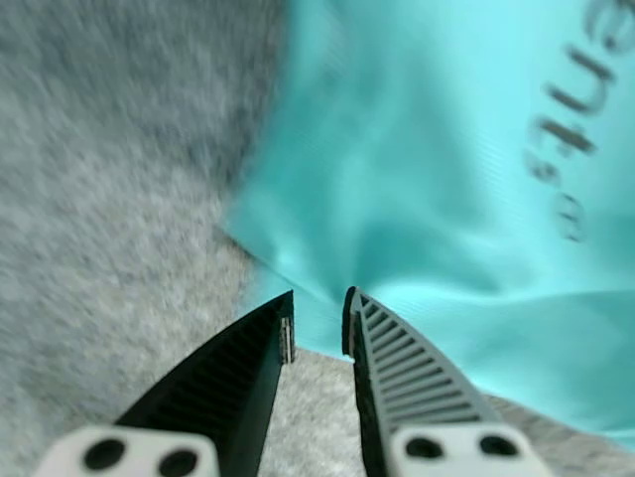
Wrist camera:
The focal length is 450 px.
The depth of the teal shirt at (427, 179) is 12.5 cm.
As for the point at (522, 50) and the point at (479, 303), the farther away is the point at (479, 303).
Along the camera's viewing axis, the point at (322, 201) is 13.0 cm out.
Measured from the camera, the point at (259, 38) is 12.0 cm away.
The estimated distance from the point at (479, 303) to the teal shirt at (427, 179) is 4.4 cm.
